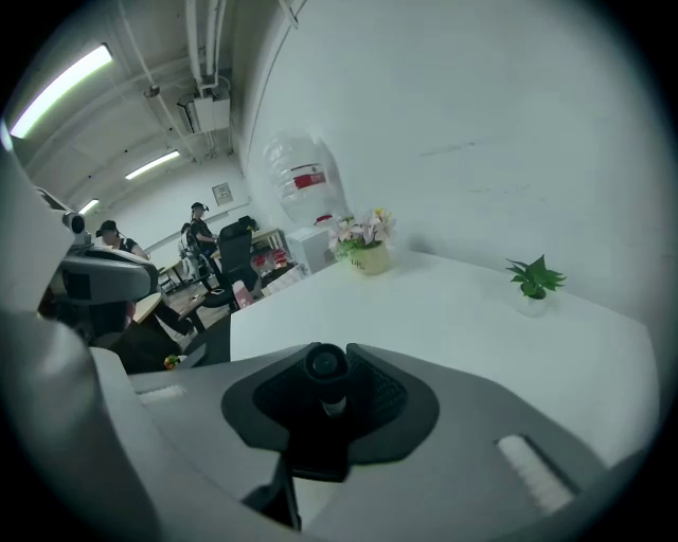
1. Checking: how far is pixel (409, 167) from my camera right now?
43.8 cm
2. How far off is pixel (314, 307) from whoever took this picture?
39.4 cm
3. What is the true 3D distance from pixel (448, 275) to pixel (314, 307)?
35.2 cm
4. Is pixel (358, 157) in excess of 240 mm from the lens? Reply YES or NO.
YES
